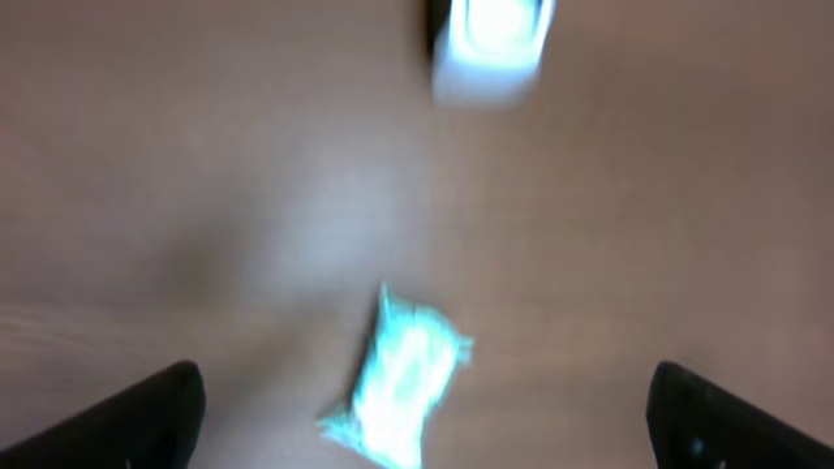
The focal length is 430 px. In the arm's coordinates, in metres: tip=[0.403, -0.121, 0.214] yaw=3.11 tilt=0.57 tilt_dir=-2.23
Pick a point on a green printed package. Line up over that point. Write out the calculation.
Green printed package: pixel (418, 351)
Going straight down, the gripper lands at: (306, 282)
Error right in the picture ≈ 0.079 m
Error up in the picture ≈ -0.051 m
Picture right, in the arm's axes = (cos(yaw), sin(yaw)) = (cos(3.11), sin(3.11)) = (-1.000, 0.032)
Picture up, in the arm's axes = (-sin(yaw), cos(yaw)) = (-0.032, -1.000)
Move = error right × picture right + error up × picture up = 0.079 × (-1.000, 0.032) + (-0.051) × (-0.032, -1.000) = (-0.077, 0.054) m
New position = tip + move = (0.403, -0.121) + (-0.077, 0.054) = (0.326, -0.067) m
Distance to move = √((-0.077)² + 0.054²) = 0.094 m
Lined up before moving (within 0.02 m)? 0.094 ≥ 0.02, so no
